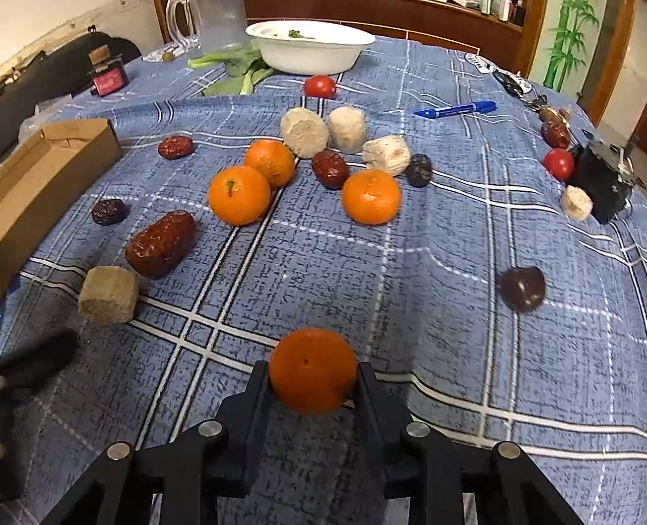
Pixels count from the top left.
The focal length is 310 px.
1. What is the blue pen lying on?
A blue patterned cloth
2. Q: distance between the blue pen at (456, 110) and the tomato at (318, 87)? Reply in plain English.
As the crow flies, the blue pen at (456, 110) to the tomato at (318, 87) is 5.5 inches.
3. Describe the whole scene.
A blue cloth with white stripes and printed writing is spread over a surface, with orange fruits, wrinkled dark red fruits, pale chunks and small red round items scattered on it. A white bowl, green leaves and a clear pitcher stand toward the back, and an open cardboard box is on the left. Black gripper fingers reach in from the bottom on either side of an orange fruit.
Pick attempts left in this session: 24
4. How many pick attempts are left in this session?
24 pick attempts
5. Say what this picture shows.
A black two-fingered gripper reaches toward an orange fruit on a blue cloth scattered with other food items.
